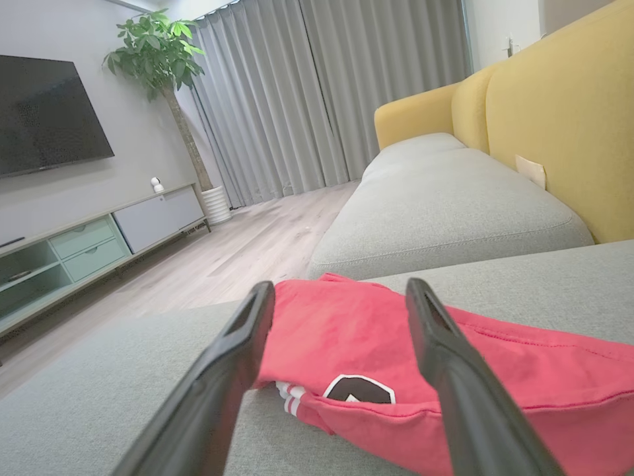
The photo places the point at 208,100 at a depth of 4.04 m.
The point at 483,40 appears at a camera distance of 2.52 m.
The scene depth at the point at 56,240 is 1.94 m.
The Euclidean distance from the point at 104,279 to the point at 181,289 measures 1.18 m.
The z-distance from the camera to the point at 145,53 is 3.02 m.
